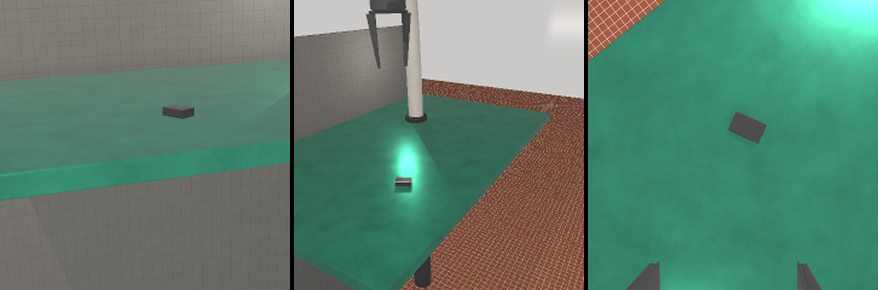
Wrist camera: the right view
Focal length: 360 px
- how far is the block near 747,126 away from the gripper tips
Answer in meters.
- It measures 0.292 meters.
